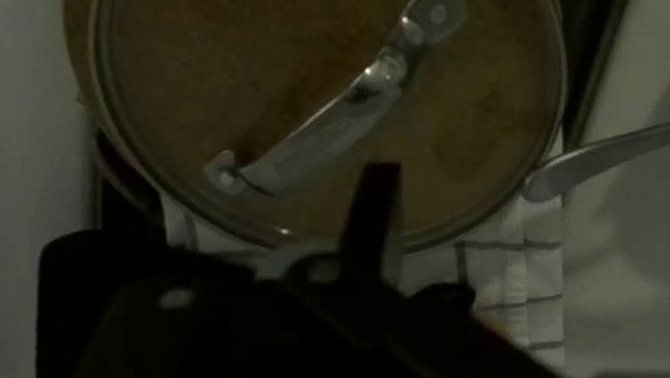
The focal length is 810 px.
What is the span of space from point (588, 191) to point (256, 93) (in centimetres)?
16.5

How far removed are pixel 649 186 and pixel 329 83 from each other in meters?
0.167

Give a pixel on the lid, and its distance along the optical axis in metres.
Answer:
[295,67], 0.298 metres

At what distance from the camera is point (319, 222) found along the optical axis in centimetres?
34.0

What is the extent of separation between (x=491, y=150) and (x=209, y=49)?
11.0cm

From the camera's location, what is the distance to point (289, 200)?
33.4 centimetres

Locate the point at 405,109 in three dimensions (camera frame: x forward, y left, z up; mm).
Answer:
(303, -27, 30)

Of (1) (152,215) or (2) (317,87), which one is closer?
(2) (317,87)

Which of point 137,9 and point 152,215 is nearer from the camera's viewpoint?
point 137,9

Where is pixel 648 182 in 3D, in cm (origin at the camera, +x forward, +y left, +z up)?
(36.3, -14.6, 0.2)

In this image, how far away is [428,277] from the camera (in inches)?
14.27

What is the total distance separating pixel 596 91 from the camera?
34.5cm

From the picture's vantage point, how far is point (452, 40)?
284mm

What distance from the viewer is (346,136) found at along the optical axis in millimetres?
259

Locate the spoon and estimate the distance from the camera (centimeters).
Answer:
[655, 143], 29.6 centimeters

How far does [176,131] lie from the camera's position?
318 millimetres

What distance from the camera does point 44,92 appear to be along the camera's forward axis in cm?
37.3

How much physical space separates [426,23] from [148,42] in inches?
3.97
